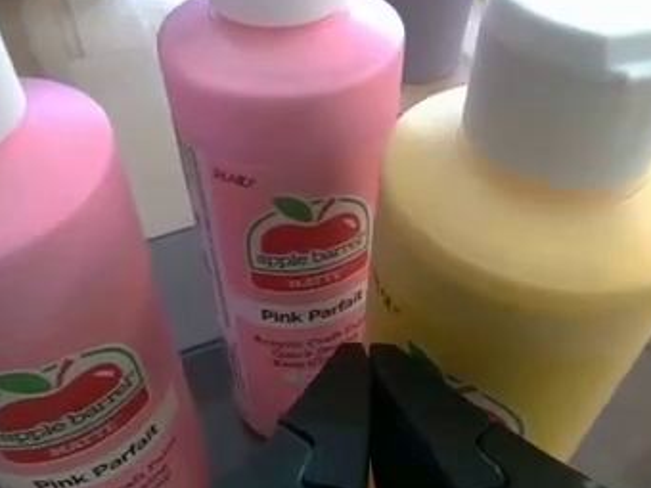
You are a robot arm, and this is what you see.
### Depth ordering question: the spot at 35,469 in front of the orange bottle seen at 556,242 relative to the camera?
No

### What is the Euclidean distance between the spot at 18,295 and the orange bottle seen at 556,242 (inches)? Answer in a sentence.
A string stretched from the spot at 18,295 to the orange bottle seen at 556,242 would measure 2.9 inches.

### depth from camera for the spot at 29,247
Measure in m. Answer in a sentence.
The distance from the camera to the spot at 29,247 is 0.086 metres.

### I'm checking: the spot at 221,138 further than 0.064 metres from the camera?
Yes

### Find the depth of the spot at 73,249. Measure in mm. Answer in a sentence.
The distance between the lens and the spot at 73,249 is 93 millimetres.

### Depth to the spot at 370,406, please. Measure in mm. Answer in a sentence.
From where the picture was taken, the spot at 370,406 is about 83 millimetres away.

